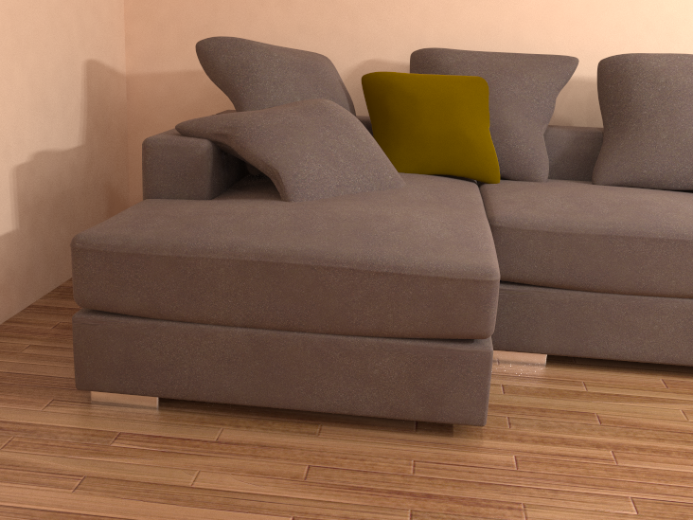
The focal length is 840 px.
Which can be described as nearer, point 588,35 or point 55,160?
point 55,160

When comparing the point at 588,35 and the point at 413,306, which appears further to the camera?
the point at 588,35

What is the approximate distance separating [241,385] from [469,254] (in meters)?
0.78

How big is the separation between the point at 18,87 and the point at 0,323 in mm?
930

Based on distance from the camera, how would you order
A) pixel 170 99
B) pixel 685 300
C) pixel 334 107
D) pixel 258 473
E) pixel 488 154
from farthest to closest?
1. pixel 170 99
2. pixel 488 154
3. pixel 334 107
4. pixel 685 300
5. pixel 258 473

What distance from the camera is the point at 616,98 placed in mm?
3685

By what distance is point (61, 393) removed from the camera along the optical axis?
267 cm

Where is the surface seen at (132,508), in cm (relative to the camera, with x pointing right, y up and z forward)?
(-53, -61, 206)

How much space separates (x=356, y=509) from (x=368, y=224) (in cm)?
90

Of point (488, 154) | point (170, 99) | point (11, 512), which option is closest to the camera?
point (11, 512)

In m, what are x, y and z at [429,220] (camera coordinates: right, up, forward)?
(0.27, 0.13, 2.73)

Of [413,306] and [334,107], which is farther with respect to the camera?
[334,107]

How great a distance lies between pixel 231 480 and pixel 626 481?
1072 millimetres

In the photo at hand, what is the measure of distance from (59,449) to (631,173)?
99.6 inches

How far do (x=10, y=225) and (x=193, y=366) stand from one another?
4.10ft

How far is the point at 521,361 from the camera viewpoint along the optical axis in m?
3.11

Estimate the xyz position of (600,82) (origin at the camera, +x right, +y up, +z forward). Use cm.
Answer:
(113, 78, 377)

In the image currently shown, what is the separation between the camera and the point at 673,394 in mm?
2897

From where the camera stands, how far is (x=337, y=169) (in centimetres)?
302

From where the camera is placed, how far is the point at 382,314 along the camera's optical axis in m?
2.40

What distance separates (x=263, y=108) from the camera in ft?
11.3

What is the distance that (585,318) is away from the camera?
9.88 feet

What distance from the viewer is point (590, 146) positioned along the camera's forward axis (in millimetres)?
3821
